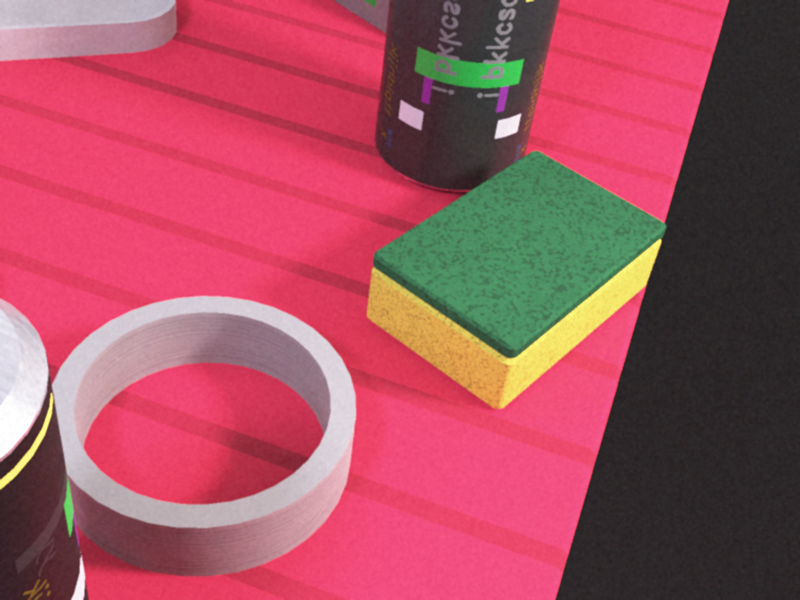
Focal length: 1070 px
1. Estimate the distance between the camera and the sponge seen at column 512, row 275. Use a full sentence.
From the lens, the sponge seen at column 512, row 275 is about 36.7 centimetres away.
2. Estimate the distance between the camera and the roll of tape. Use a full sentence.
From the lens, the roll of tape is about 29.1 centimetres away.
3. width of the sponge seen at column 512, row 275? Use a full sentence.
For the sponge seen at column 512, row 275, the width is 6.8 centimetres.
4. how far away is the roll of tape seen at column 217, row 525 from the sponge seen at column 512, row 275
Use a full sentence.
The segment joining the sponge seen at column 512, row 275 and the roll of tape seen at column 217, row 525 has a length of 13.6 centimetres.
